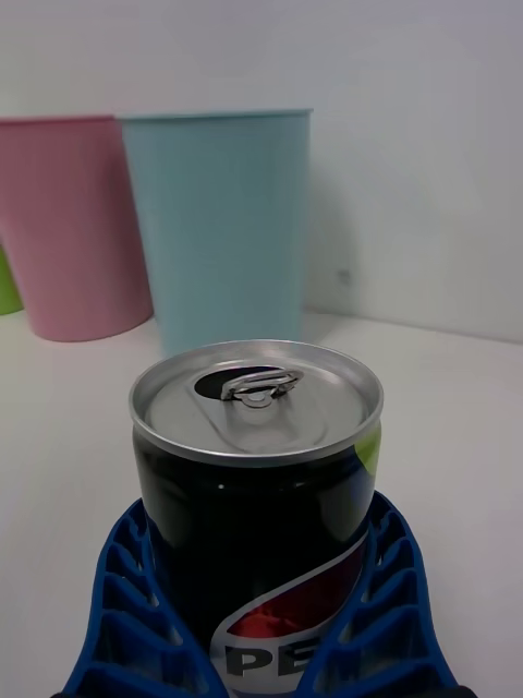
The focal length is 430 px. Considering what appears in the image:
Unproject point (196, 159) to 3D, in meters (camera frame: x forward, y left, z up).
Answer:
(0.305, 0.043, 0.137)

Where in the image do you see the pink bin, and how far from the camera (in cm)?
[71,218], 41.5 cm

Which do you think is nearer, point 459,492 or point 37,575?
point 37,575

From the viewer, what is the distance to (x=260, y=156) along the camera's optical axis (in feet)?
1.026

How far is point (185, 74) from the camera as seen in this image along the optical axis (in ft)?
1.513

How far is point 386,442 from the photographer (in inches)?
12.66

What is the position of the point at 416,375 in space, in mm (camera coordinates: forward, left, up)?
(399, -149, -22)

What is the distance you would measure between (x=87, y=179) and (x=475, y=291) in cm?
40.6

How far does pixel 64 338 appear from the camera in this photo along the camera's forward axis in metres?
0.472

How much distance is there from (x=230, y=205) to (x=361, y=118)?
0.193m

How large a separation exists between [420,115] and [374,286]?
174 mm

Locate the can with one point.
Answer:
[256, 480]

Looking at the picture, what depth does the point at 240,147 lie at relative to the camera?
0.304 metres

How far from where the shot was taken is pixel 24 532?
0.259m

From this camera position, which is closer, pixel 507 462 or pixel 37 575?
pixel 37 575

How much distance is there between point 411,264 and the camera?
46.0 cm

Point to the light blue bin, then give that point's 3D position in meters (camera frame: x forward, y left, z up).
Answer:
[218,229], at (0.332, 0.030, 0.095)

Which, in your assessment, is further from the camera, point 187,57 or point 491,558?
point 187,57

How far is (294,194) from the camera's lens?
348 millimetres

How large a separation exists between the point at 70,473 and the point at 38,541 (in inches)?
2.15
